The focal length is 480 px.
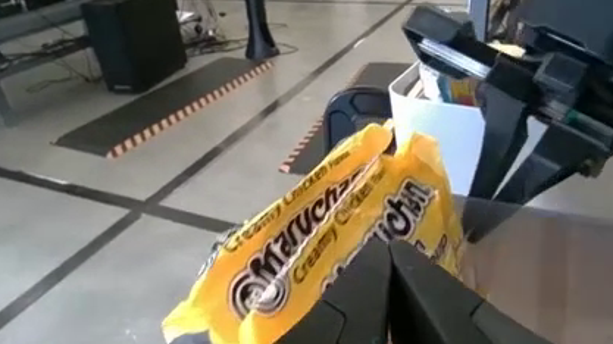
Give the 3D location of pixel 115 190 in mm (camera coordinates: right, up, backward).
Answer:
(-820, -80, -2134)

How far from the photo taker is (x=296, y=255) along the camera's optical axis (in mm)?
162

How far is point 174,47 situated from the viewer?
132.59 inches

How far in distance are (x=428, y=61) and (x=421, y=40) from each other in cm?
2.5

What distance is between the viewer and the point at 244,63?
347.6 cm

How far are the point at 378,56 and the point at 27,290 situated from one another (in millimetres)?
2526

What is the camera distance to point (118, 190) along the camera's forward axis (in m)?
2.132

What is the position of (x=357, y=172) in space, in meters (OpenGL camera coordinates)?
(0.022, 0.000, -0.204)

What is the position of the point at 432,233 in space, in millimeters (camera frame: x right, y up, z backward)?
(54, -26, -200)

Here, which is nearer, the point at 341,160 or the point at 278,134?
the point at 341,160

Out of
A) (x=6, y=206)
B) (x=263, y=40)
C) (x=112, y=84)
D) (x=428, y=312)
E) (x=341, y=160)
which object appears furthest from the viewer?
(x=263, y=40)

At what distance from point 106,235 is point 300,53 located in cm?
217.4

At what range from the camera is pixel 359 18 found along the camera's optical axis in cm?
423.5

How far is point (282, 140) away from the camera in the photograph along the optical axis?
7.841 ft

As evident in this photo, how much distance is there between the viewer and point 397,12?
172.99 inches

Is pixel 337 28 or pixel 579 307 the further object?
pixel 337 28

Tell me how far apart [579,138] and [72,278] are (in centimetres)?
174.0

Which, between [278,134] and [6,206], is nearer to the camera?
[6,206]

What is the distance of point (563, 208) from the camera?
31.6cm

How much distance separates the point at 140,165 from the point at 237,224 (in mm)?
743

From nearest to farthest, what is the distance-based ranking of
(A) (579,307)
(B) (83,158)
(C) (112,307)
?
(A) (579,307), (C) (112,307), (B) (83,158)

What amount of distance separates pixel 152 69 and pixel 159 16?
347 mm

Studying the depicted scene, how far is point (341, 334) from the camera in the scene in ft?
0.205
